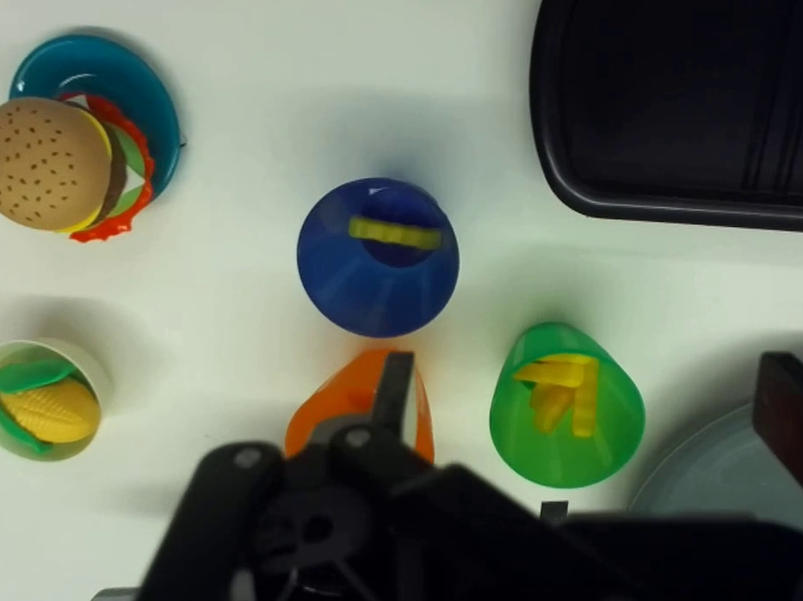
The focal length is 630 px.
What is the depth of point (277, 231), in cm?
37.4
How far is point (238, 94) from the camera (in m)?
0.350
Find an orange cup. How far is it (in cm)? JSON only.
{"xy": [344, 395], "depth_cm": 33.1}
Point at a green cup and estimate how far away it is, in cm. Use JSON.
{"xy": [559, 460], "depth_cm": 34.4}
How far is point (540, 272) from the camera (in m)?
0.372
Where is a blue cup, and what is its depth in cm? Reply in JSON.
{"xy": [379, 284], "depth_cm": 36.3}
